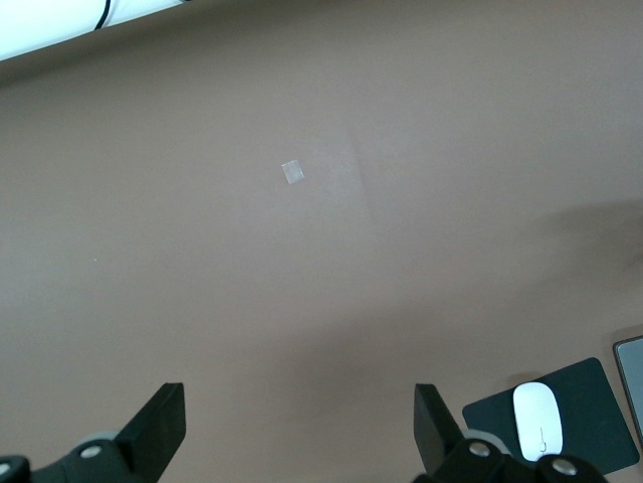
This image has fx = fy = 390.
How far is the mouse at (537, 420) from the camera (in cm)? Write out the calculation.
Physical size ~ 5.8 cm
Opposite edges: (517, 424), (560, 417)
Size in pixels = sqrt((560 - 517)**2 + (424 - 417)**2) = 44 px
Depth = focal length * physical size / size in pixels = 390 * 5.8 / 44 = 51.4 cm
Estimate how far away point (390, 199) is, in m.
0.556
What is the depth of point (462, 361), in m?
0.557
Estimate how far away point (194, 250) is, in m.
0.576
